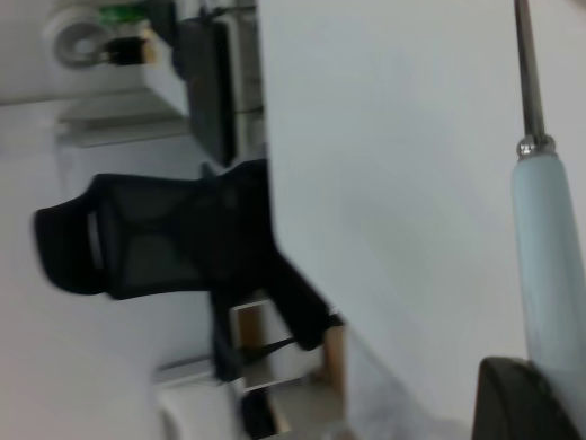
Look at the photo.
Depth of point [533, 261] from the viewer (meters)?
0.122
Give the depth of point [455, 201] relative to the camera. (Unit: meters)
0.426
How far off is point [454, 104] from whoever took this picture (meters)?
0.410
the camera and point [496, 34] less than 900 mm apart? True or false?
true
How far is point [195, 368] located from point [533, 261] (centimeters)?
315.3
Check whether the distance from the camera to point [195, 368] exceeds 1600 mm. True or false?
true
